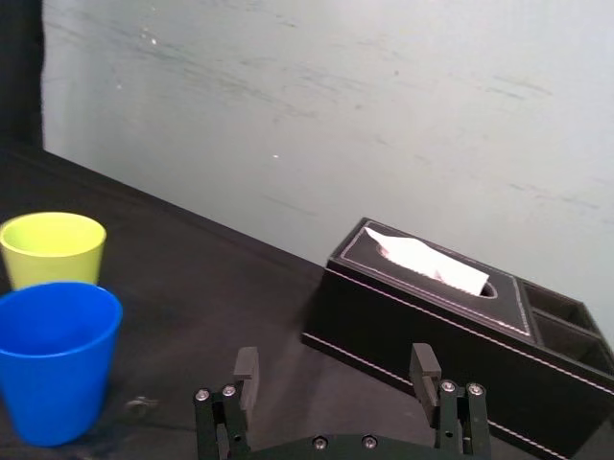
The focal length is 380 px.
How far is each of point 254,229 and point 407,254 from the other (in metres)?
0.517

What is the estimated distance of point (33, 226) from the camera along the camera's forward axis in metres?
0.283

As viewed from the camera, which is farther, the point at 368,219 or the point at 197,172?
the point at 197,172

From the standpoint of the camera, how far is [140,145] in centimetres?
85.9

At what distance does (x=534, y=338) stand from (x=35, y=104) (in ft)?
3.095

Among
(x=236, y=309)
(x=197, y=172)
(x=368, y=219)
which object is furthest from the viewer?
(x=197, y=172)

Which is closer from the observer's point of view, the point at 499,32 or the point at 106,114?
the point at 499,32

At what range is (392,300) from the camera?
30.9cm

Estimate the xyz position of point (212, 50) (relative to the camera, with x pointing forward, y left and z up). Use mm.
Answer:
(724, 189, 359)

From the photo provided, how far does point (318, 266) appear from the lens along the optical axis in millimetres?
491

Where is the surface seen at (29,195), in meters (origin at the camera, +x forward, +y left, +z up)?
(0.465, 0.349, 0.051)

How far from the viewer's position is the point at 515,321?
30.3 cm

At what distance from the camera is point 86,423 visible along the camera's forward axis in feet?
0.746

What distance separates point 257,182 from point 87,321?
22.43 inches

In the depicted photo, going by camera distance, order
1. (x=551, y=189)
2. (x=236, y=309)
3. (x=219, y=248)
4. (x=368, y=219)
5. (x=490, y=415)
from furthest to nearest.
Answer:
(x=551, y=189)
(x=219, y=248)
(x=368, y=219)
(x=236, y=309)
(x=490, y=415)

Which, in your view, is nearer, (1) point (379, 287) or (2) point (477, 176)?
(1) point (379, 287)

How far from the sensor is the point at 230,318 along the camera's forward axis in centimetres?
36.3

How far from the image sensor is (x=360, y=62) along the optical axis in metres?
0.636

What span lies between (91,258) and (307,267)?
261 millimetres

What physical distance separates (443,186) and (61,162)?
61.5cm

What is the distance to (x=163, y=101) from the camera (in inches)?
31.48

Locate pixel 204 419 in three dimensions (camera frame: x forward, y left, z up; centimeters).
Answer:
(14.3, 4.0, -7.0)

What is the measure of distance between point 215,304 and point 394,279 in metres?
0.178
